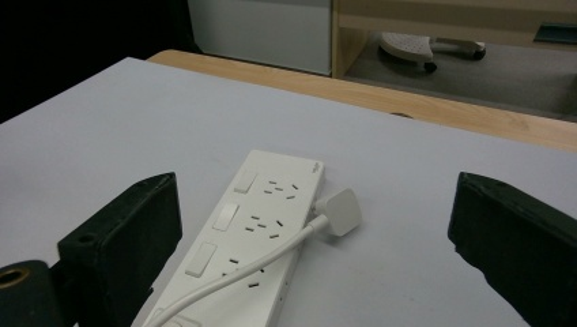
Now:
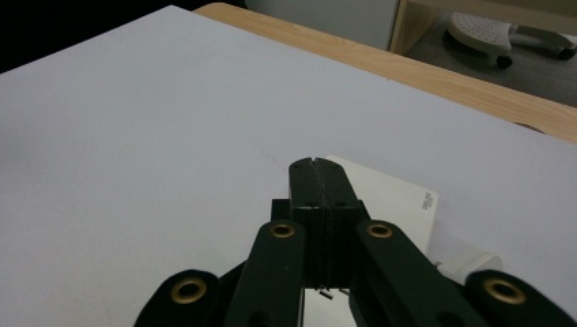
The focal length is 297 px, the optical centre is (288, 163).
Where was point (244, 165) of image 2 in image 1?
[196, 168]
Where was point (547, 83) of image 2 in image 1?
[467, 81]
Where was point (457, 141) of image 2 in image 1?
[347, 129]
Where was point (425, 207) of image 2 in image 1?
[314, 171]
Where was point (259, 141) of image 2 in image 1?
[206, 150]
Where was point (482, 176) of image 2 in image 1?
[361, 150]
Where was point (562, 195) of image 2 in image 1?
[410, 154]
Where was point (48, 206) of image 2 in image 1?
[51, 217]
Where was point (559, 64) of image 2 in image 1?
[474, 64]
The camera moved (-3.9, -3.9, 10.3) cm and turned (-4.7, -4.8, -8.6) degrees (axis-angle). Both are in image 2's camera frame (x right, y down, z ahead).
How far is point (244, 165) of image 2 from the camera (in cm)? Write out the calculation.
Same point in image 1: (196, 168)
Lens distortion: small
Without the rotation = (196, 168) rotated by (4.7, 4.8, 8.6) degrees = (224, 132)
Disparity in y = 132 − 165 = -33 px
Pixels from centre = 132 − 163 = -31 px
Depth = (focal length × move down − pixels from centre × move ahead) / disparity = (297 × (-3.9) − (-31) × 10.3) / (-33) = (-1158.3 − (-319.3)) / (-33) = -839 / (-33) = 25.4 cm
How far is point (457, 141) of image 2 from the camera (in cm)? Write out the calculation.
Same point in image 1: (347, 129)
Lens distortion: small
Without the rotation = (347, 129) rotated by (4.7, 4.8, 8.6) degrees = (381, 115)
Disparity in x = 381 − 457 = -76 px
Pixels from centre = 381 − 288 = 93 px
Depth = (focal length × move right − pixels from centre × move ahead) / disparity = (297 × (-3.9) − 93 × 10.3) / (-76) = (-1158.3 − 957.9) / (-76) = -2116.2 / (-76) = 27.8 cm
